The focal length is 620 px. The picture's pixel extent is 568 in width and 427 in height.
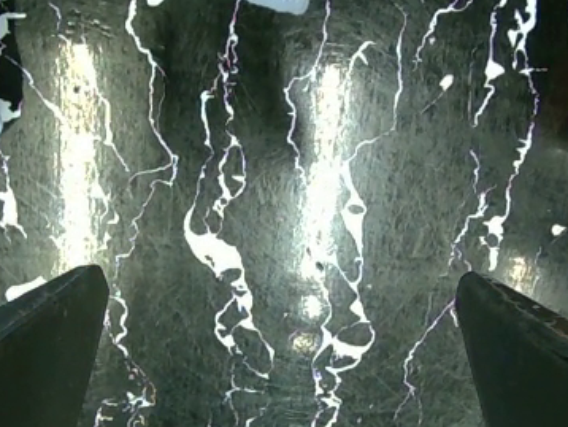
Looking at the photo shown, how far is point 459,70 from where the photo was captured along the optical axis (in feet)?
0.843

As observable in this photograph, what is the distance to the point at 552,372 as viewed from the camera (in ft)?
0.322

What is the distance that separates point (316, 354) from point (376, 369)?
0.031 metres

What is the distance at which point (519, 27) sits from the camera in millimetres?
254

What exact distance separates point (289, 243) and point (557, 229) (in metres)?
0.126

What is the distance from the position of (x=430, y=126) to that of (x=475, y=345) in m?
0.142

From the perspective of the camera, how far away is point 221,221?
10.45 inches

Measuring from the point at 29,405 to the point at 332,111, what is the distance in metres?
0.179

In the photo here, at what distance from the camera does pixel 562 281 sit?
29.4 cm

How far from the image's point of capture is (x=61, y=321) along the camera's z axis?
121 mm

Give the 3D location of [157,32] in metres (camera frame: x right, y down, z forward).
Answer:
(-0.049, -0.070, 0.239)

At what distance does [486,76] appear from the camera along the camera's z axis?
25.9 cm

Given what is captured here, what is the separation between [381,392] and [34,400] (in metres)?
0.221

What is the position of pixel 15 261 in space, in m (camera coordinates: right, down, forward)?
(-0.113, 0.020, 0.260)

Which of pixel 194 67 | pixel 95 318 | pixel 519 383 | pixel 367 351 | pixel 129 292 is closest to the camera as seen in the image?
pixel 519 383

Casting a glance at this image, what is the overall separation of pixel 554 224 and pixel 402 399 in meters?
0.111

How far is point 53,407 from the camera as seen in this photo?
0.117 m

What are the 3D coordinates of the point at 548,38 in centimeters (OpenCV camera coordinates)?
(11.1, -7.3, 25.7)

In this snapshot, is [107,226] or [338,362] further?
[338,362]

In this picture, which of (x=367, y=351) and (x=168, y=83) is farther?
(x=367, y=351)

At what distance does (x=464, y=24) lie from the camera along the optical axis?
251 millimetres

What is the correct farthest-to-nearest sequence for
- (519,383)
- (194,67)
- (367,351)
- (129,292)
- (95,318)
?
(367,351), (129,292), (194,67), (95,318), (519,383)

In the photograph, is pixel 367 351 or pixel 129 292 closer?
pixel 129 292
